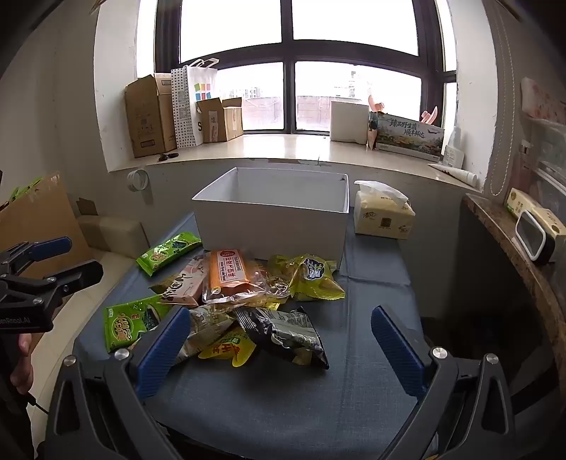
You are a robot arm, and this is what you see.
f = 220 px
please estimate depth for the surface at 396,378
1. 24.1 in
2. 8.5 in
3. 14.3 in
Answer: 2. 8.5 in
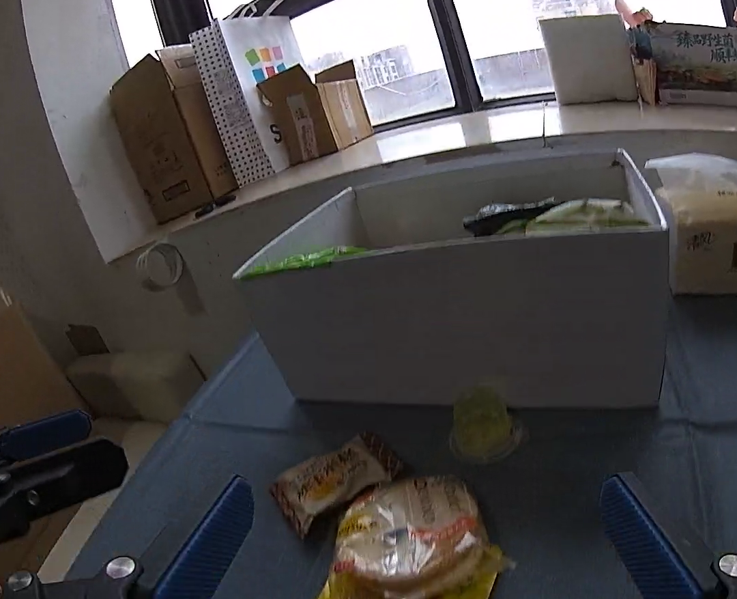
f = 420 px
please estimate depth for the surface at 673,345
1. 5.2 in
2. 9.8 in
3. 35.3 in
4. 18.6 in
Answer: 2. 9.8 in
